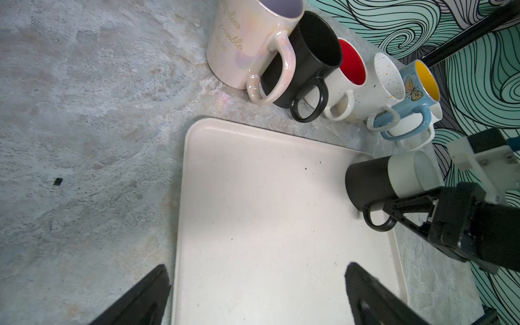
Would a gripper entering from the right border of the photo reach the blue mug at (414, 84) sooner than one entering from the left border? yes
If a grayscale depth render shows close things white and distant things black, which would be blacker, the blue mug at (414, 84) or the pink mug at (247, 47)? the blue mug
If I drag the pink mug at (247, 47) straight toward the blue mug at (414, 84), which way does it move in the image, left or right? right
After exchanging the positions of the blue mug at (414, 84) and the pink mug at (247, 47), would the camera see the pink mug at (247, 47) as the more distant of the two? yes
